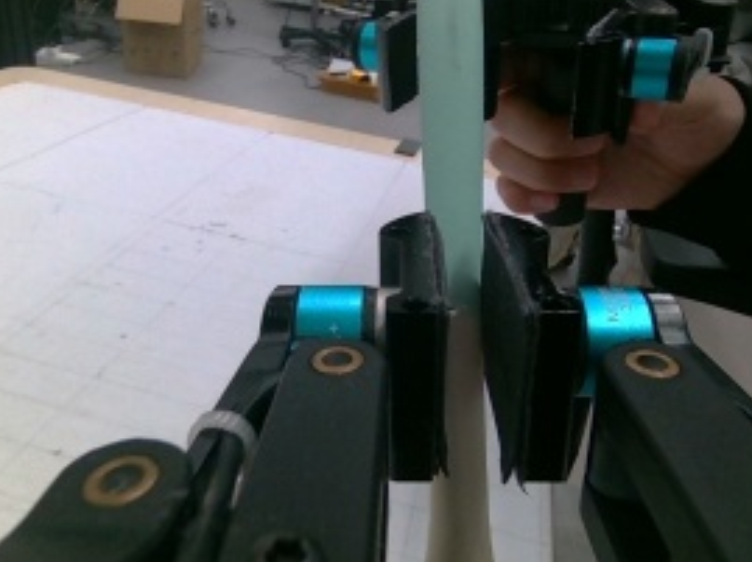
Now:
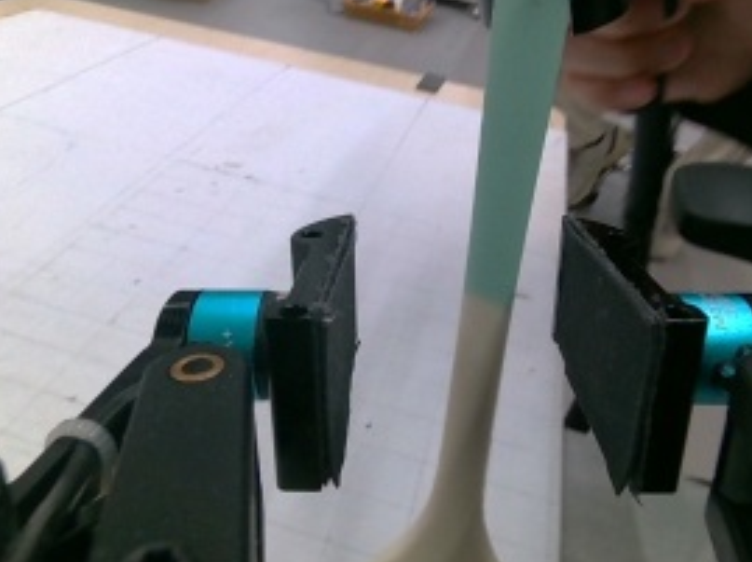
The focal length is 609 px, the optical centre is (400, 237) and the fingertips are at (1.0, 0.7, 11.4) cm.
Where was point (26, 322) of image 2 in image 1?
[11, 378]
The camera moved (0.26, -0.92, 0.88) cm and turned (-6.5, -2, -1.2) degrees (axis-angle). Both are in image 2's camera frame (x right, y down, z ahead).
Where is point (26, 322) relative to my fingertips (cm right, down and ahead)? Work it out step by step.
Match in image 1: (11, 378)
Lens distortion: small
Corrected for the turn = (11, 378) rotated by (6.5, 2, 1.2) degrees = (45, 297)
Parallax in y = 297 - 322 = -25 px
Pixels from centre = 297 - 237 = 60 px
Depth = (focal length * move down - pixels from centre * move ahead) / parallax = (609 * (-0.92) - 60 * 0.88) / (-25) = (-560.28 - 52.8) / (-25) = -613.08 / (-25) = 24.5 cm
Right of the camera ≈ -15.2 cm
Down from the camera ≈ 3.5 cm
Offset = (right, down, depth) - fingertips = (-15.2, 3.5, 24.5) - (1.0, 0.7, 11.4) = (-16.2, 2.8, 13.1) cm
If I closed now, would that point be between the fingertips? no
